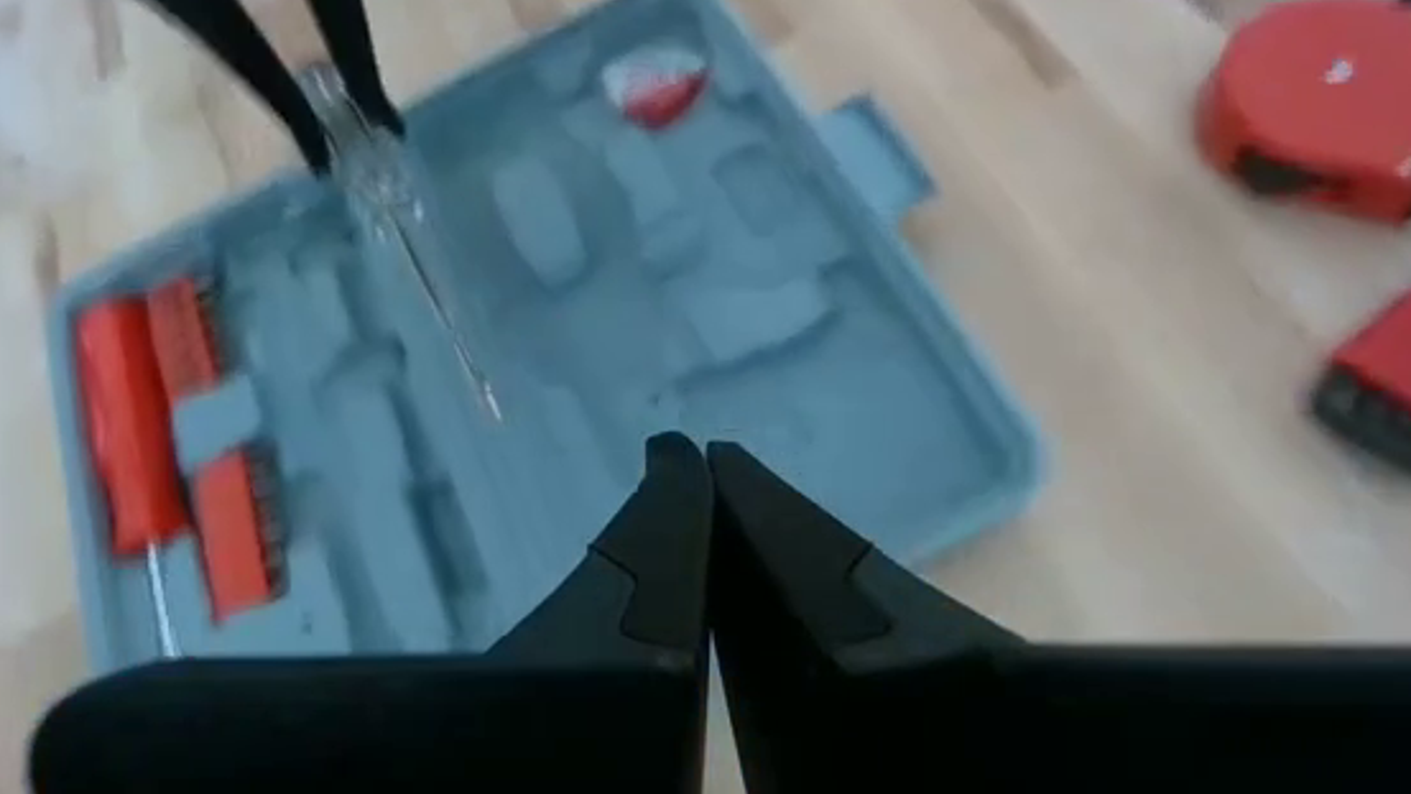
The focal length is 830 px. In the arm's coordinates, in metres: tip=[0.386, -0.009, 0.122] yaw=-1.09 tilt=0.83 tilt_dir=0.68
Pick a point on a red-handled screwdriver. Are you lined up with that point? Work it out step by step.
Red-handled screwdriver: at (131, 430)
Spot straight below the gripper: (771, 612)
Error right in the image ≈ -0.193 m
Error up in the image ≈ 0.056 m
Image right, in the arm's axes = (cos(yaw), sin(yaw)) = (cos(-1.09), sin(-1.09)) = (0.462, -0.887)
Image up, in the arm's axes = (-sin(yaw), cos(yaw)) = (0.887, 0.462)
Move = error right · image right + error up · image up = -0.193 · (0.462, -0.887) + 0.056 · (0.887, 0.462) = (-0.039, 0.197) m
Target = tip + move = (0.386, -0.009) + (-0.039, 0.197) = (0.347, 0.188) m
Length of the move = √((-0.039)² + 0.197²) = 0.201 m
Lined up (within 0.02 m)? 0.201 ≥ 0.02, so no
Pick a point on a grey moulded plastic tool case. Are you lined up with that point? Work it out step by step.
Grey moulded plastic tool case: at (679, 279)
Spot straight below the gripper: (771, 612)
Error right in the image ≈ -0.020 m
Error up in the image ≈ 0.095 m
Image right, in the arm's axes = (cos(yaw), sin(yaw)) = (cos(-1.09), sin(-1.09)) = (0.462, -0.887)
Image up, in the arm's axes = (-sin(yaw), cos(yaw)) = (0.887, 0.462)
Move = error right · image right + error up · image up = -0.020 · (0.462, -0.887) + 0.095 · (0.887, 0.462) = (0.075, 0.062) m
Target = tip + move = (0.386, -0.009) + (0.075, 0.062) = (0.461, 0.053) m
Length of the move = √(0.075² + 0.062²) = 0.097 m
Lined up (within 0.02 m)? 0.097 ≥ 0.02, so no
